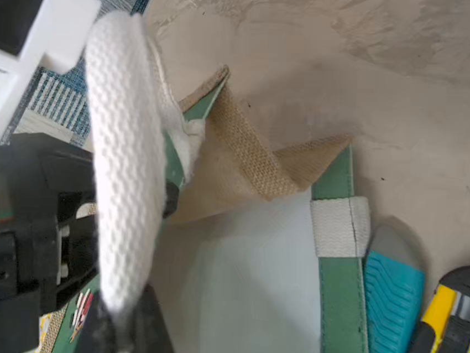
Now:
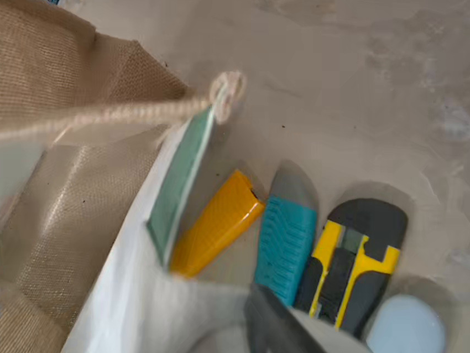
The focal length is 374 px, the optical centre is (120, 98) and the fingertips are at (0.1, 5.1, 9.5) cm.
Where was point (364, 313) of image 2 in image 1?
out of view
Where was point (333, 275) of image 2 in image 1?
[448, 344]
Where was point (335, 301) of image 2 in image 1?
out of view
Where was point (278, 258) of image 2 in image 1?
[381, 318]
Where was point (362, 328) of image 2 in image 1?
out of view
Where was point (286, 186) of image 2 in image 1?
[388, 243]
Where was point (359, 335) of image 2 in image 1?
out of view
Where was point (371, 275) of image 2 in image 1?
out of view
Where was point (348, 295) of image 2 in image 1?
out of view
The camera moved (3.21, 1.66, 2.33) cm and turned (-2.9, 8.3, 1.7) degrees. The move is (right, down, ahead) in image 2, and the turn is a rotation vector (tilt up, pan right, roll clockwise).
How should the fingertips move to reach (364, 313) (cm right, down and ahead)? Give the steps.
Same point in image 1: out of view, so can't triangulate
Estimated depth ≈ 20.6 cm
Right of the camera ≈ 13.5 cm
Down from the camera ≈ 11.1 cm
Offset = (right, down, depth) - fingertips = (13.5, 11.1, 20.6) - (0.1, 5.1, 9.5) = (13.4, 6.0, 11.1) cm
Between the fingers? no
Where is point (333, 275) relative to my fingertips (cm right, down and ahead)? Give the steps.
Same point in image 1: (448, 344)
Lens distortion: small
Without the rotation = (448, 344) rotated by (2.9, -8.3, -1.7) degrees = (361, 287)
Shift in x = 361 - 333 = 28 px
Pixels from centre = 361 - 120 = 241 px
Depth = (focal length * move right - pixels from centre * move ahead) / shift = (374 * 3.21 - 241 * 2.33) / 28 = (1200.54 - 561.53) / 28 = 639.01 / 28 = 22.8 cm
Right of the camera ≈ 13.0 cm
Down from the camera ≈ 10.1 cm
Offset = (right, down, depth) - fingertips = (13.0, 10.1, 22.8) - (0.1, 5.1, 9.5) = (12.9, 5.0, 13.3) cm
Between the fingers? no
